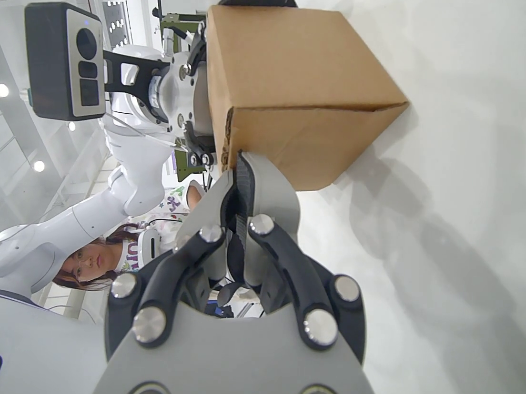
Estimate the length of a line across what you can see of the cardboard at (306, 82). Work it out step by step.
Real span ≈ 11.1 cm
Endpoints: (303, 190), (309, 9)
Span in the image = √((309 - 303)² + (190 - 9)²) = 181 px
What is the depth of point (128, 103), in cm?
24.0
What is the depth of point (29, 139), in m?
4.058
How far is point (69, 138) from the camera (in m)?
5.033
